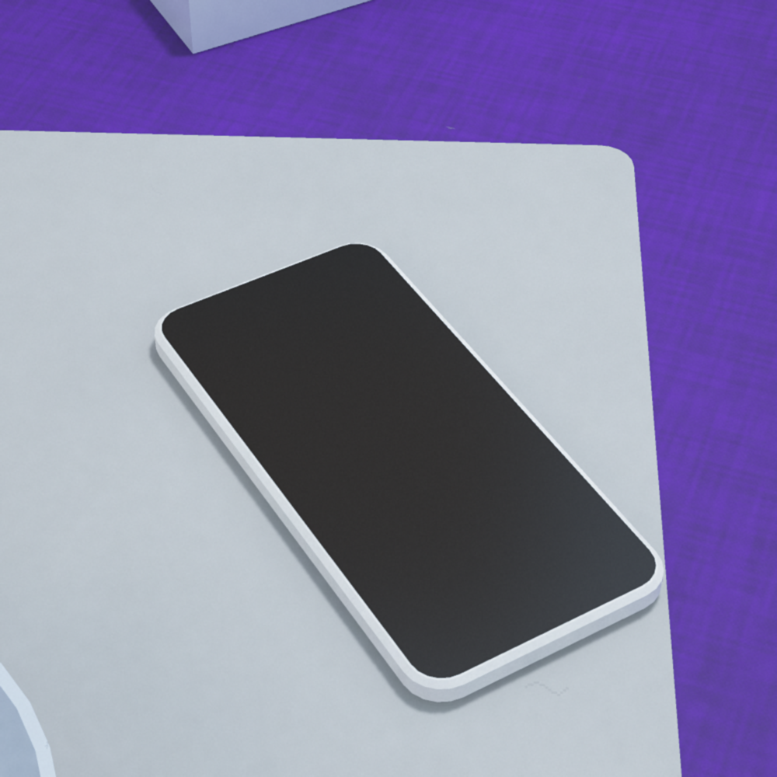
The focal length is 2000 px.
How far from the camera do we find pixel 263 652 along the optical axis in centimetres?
48.7

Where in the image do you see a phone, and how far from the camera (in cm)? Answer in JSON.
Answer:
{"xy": [407, 471], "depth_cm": 51.8}

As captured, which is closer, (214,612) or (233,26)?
(214,612)

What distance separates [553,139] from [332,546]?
0.19 m

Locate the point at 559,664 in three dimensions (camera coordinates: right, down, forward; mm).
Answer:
(41, 67, 484)

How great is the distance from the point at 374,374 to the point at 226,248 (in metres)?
0.08

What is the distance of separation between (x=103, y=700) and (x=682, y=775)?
0.451ft

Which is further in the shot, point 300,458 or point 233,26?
point 233,26

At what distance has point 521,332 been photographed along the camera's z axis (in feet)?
1.86

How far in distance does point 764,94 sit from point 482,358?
0.16 m

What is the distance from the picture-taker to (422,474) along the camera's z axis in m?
0.52

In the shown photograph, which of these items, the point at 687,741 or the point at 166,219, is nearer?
the point at 687,741

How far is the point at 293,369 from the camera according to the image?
0.55 meters

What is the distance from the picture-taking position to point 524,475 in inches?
20.37

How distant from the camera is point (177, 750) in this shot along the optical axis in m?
0.47

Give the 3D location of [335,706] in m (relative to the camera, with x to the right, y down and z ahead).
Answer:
(-0.013, 0.076, 0.475)

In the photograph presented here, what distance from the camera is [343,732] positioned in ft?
1.54

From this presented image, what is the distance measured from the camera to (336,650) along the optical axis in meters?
0.49
